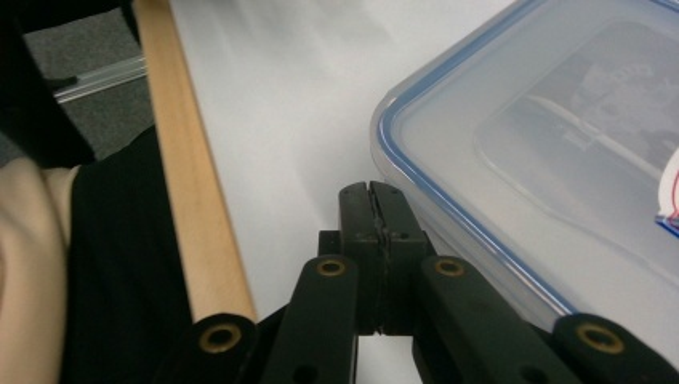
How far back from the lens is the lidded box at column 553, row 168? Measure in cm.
Its depth is about 17.4 cm.
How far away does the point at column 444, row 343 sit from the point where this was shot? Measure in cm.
That's 6.2 cm.
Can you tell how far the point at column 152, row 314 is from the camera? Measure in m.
0.238 m, roughly.
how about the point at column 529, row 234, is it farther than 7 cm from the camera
yes
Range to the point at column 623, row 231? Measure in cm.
About 15.9 cm.
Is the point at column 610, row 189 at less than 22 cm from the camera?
yes
